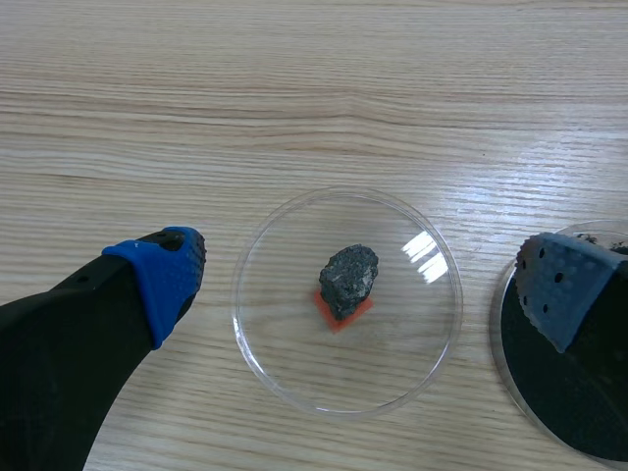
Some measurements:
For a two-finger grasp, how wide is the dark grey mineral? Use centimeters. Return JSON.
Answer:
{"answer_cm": 2.0}
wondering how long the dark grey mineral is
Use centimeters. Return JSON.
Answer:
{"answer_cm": 2.8}
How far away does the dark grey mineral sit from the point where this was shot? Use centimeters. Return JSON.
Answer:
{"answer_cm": 14.5}
